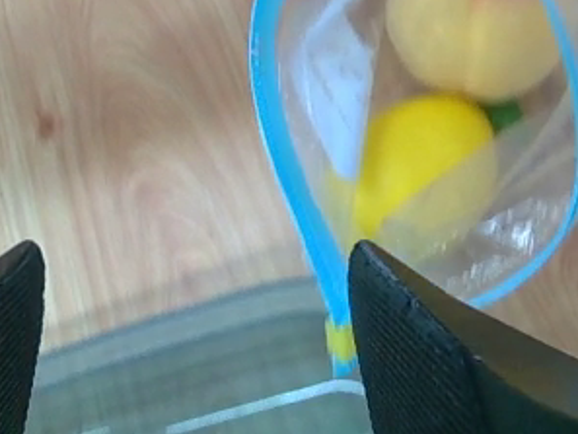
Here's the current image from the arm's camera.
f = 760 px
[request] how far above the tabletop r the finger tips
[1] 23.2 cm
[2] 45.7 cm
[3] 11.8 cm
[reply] [1] 23.2 cm
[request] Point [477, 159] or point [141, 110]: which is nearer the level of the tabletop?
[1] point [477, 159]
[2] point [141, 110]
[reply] [2] point [141, 110]
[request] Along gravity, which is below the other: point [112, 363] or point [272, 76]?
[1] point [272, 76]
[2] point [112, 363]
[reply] [2] point [112, 363]
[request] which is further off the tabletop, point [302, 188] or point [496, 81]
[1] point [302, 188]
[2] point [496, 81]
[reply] [1] point [302, 188]
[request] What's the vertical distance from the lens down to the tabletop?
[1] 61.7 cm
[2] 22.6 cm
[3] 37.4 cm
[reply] [3] 37.4 cm
